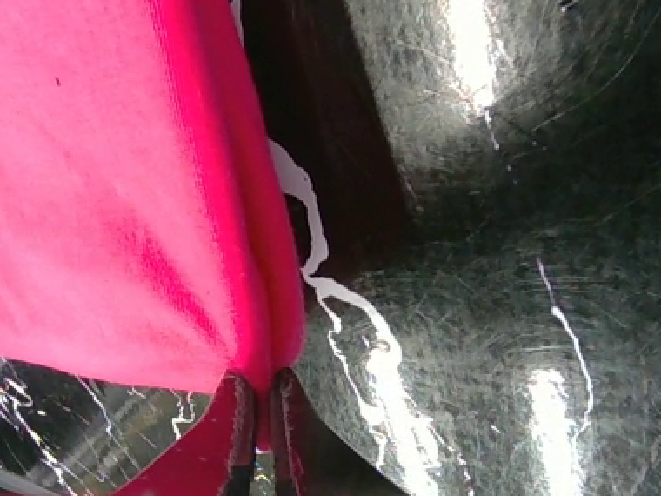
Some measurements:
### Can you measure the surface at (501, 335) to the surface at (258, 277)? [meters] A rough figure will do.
They're about 0.05 meters apart.

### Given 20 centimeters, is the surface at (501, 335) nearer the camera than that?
yes

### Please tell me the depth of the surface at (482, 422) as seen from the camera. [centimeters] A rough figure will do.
About 16 centimeters from the camera.

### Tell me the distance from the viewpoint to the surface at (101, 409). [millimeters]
I'd estimate 261 millimeters.

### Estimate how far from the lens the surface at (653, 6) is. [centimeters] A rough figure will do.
Roughly 10 centimeters from the viewpoint.

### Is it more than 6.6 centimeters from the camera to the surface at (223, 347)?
yes

